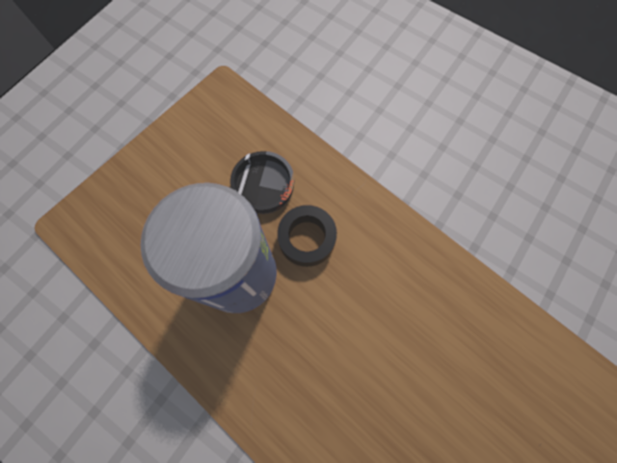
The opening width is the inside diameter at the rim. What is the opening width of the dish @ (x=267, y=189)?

5.1 cm.

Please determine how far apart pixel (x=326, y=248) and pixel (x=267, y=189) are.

8.2 cm.

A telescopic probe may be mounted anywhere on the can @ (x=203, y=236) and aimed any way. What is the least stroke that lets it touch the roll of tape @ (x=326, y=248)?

0.9 cm.

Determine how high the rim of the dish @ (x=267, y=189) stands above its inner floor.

1.1 cm.

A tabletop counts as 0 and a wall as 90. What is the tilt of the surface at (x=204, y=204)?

0 deg.

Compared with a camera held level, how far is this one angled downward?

73 deg.

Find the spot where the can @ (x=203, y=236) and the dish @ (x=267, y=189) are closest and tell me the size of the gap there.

2.4 cm.

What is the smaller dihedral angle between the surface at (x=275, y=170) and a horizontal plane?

1 deg.

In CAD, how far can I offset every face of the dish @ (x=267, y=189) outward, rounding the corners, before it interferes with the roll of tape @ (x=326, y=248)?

1.1 cm.

